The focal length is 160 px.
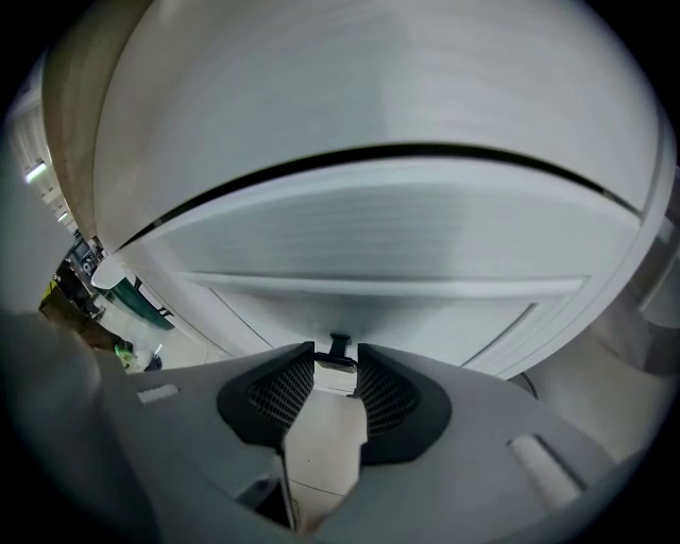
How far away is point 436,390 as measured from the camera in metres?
0.051

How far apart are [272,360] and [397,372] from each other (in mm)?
66

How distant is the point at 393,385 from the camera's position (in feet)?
0.226

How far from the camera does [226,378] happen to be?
5.4 cm

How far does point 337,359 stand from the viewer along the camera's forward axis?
4.10 inches

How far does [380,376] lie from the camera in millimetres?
80

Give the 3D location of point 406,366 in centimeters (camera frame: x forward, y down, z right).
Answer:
(7.3, 5.2, 3.6)

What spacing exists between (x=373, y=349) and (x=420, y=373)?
3.5 centimetres

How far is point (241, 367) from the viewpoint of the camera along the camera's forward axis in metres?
0.065

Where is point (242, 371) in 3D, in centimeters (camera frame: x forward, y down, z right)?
(6.2, 5.0, -4.6)

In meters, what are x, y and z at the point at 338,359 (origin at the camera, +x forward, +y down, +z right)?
(0.104, 0.066, 0.000)

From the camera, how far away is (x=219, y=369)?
5.9cm

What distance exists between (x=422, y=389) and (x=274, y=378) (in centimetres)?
6.8

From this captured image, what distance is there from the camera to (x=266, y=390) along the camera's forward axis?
0.061 meters

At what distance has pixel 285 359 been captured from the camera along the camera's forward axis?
82 millimetres
